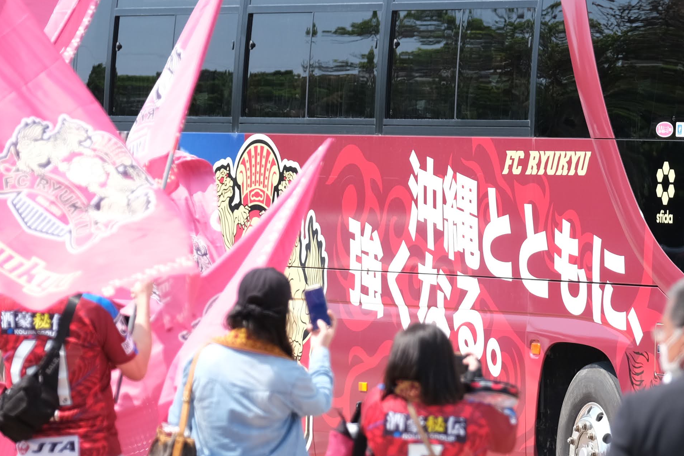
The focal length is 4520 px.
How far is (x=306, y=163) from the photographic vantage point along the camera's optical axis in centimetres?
2869

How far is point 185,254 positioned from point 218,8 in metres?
7.90

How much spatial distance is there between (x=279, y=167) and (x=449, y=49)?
251 centimetres

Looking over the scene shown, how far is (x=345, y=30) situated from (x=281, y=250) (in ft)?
47.8

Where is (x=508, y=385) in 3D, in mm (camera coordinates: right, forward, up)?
(562, 15209, -532)

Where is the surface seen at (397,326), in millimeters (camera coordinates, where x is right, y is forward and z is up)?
(378, 30842, -673)

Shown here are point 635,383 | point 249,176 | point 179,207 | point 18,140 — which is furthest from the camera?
point 249,176

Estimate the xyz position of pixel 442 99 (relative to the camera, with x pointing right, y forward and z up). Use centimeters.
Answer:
(68, 3070, 87)

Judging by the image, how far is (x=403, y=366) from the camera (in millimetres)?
14647

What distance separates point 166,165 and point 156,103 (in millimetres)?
316

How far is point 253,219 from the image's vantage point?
32962 millimetres

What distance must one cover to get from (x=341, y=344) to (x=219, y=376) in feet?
52.9

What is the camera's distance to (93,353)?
16525 millimetres

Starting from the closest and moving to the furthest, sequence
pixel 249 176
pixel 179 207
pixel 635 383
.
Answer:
pixel 179 207, pixel 635 383, pixel 249 176

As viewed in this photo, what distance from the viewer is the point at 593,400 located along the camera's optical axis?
28.5m

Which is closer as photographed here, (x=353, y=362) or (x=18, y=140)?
(x=18, y=140)

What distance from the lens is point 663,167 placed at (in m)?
27.5

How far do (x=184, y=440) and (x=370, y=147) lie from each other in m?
15.3

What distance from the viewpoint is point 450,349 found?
14792mm

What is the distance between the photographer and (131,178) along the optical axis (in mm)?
16429

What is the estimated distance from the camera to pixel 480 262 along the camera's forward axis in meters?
29.8

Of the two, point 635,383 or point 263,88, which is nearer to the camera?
point 635,383

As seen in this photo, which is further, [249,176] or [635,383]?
[249,176]
